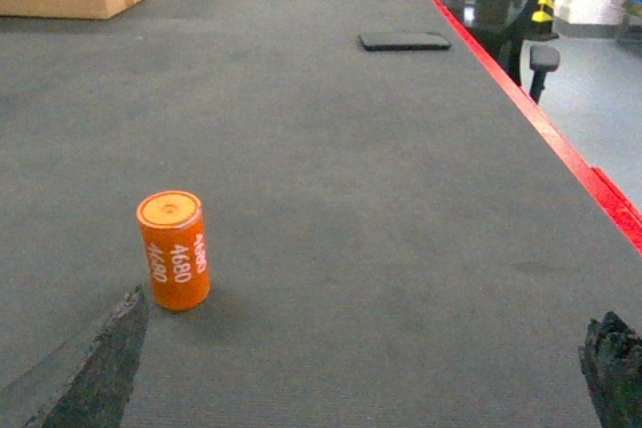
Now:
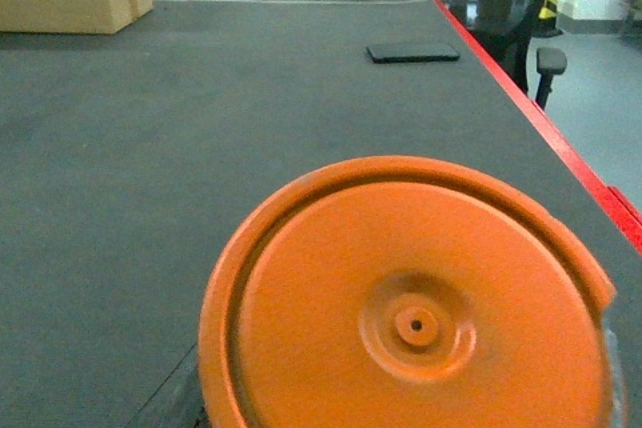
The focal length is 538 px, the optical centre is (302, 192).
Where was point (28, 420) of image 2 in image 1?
[2, 371]
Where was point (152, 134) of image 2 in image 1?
[141, 111]
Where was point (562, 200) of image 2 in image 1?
[546, 179]
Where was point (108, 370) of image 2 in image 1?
[85, 326]
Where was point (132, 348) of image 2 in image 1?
[110, 306]
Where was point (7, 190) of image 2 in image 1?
out of view
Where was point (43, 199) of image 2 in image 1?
[28, 169]
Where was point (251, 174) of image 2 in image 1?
[238, 149]
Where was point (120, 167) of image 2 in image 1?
[107, 141]
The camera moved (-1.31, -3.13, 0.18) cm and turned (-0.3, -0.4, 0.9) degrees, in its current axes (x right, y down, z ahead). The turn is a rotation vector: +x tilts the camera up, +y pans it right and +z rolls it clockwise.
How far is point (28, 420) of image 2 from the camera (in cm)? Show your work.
Same point in image 1: (2, 371)
Lens distortion: small
Corrected for the turn = (2, 371) rotated by (0.3, 0.4, -0.9) degrees = (10, 372)
Parallax in y = 372 - 420 = -48 px
Pixels from centre = 372 - 192 = 180 px
Depth = (focal length * move down - pixels from centre * move ahead) / parallax = (538 * (-3.13) - 180 * 0.18) / (-48) = (-1683.94 - 32.4) / (-48) = -1716.34 / (-48) = 35.8 cm
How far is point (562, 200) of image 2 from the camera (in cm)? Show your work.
Same point in image 1: (546, 179)
Lens distortion: small
Corrected for the turn = (546, 179) rotated by (0.3, 0.4, -0.9) degrees = (550, 172)
Parallax in y = 172 - 200 = -28 px
Pixels from centre = 172 - 192 = -20 px
Depth = (focal length * move down - pixels from centre * move ahead) / parallax = (538 * (-3.13) - (-20) * 0.18) / (-28) = (-1683.94 - (-3.6)) / (-28) = -1680.34 / (-28) = 60.0 cm
